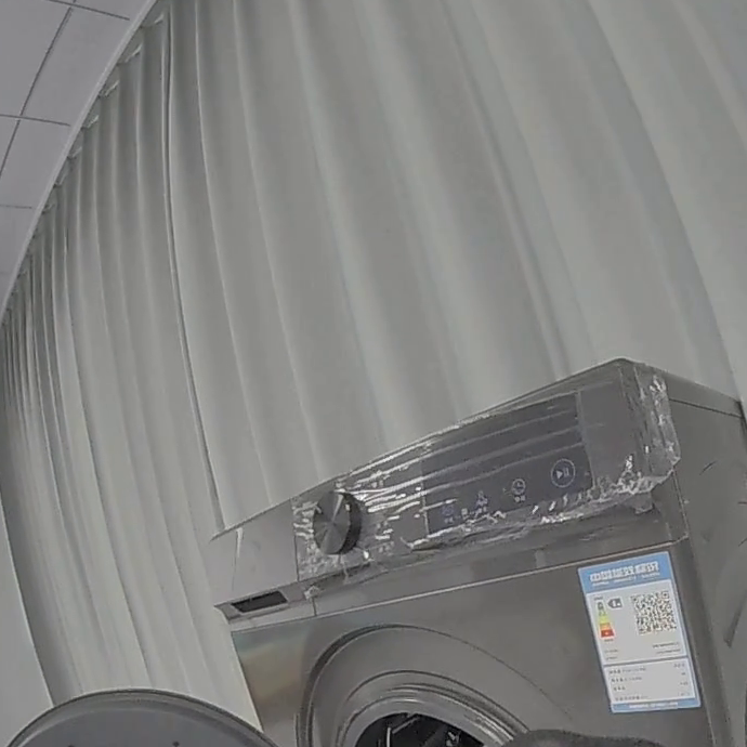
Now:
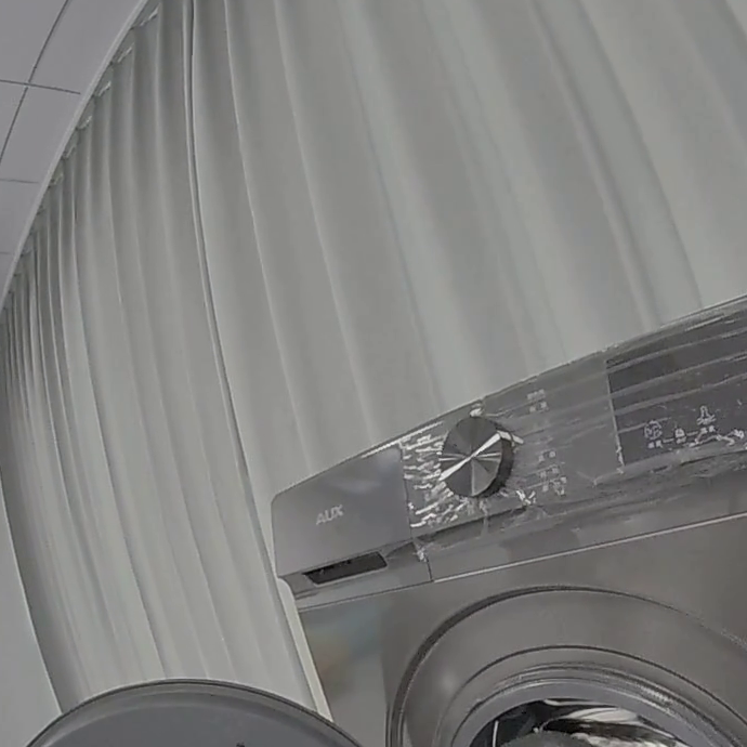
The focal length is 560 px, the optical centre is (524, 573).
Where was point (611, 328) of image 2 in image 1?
[521, 374]
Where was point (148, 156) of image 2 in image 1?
[130, 193]
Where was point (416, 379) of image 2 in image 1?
[361, 420]
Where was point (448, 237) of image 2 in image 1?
[383, 288]
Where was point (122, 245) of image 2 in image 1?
[108, 276]
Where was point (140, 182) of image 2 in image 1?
[123, 217]
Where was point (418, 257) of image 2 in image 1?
[358, 306]
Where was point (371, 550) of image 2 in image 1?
[274, 589]
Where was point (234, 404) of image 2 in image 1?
[205, 434]
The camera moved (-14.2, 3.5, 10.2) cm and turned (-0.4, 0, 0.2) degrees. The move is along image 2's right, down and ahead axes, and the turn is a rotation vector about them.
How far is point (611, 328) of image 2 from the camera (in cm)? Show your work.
Match in image 1: (521, 374)
Lens distortion: too large to triangulate
Depth by eye ≈ 83.1 cm
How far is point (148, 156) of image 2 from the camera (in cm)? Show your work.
Match in image 1: (130, 193)
Lens distortion: too large to triangulate
Depth by eye ≈ 130.3 cm
